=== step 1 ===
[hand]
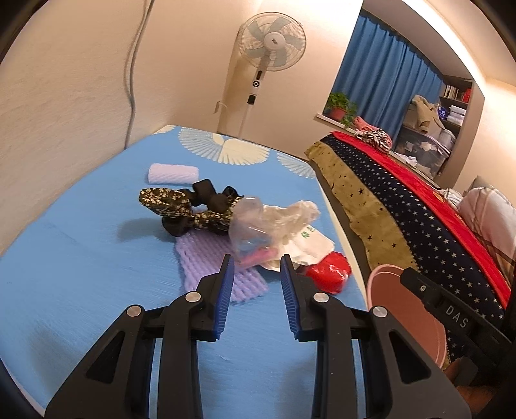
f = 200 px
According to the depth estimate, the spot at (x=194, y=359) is 4.8 cm from the camera.
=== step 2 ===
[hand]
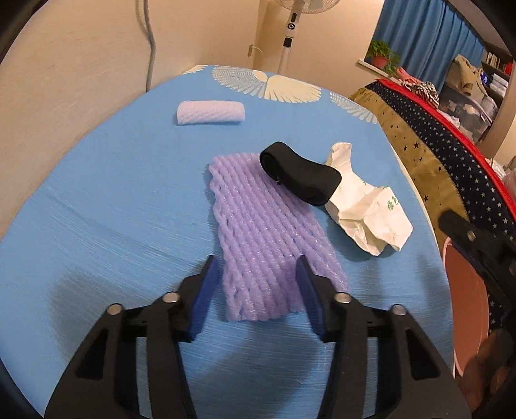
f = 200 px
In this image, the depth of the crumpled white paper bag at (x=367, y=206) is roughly 16.6 cm.
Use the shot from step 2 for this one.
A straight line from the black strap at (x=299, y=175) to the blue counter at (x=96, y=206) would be 17.1 cm long.
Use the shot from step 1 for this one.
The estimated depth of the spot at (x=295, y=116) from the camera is 148.7 cm.
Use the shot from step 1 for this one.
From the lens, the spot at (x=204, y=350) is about 13.1 cm away.
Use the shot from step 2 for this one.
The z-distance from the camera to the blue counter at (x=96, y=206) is 12.6 cm.
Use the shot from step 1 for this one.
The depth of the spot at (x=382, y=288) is 33.6 cm.
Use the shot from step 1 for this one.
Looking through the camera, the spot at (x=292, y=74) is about 128.3 cm away.
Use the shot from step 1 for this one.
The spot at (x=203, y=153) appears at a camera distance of 45.8 cm.
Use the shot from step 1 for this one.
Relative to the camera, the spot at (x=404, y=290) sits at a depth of 32.2 cm.
